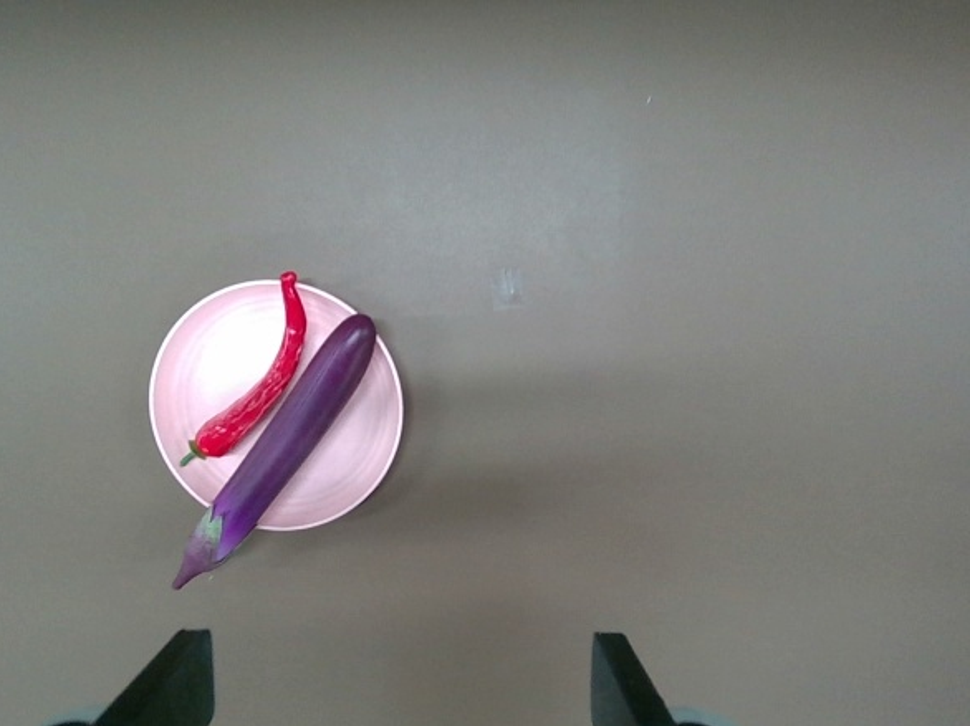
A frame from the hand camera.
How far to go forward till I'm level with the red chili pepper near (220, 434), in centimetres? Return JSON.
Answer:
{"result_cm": 33.8}
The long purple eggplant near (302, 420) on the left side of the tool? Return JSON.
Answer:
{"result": true}
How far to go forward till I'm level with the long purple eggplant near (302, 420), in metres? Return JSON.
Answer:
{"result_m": 0.316}
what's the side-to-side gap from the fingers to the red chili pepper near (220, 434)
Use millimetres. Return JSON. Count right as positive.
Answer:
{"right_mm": -166}
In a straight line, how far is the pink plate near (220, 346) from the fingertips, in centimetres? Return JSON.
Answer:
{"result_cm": 39.8}
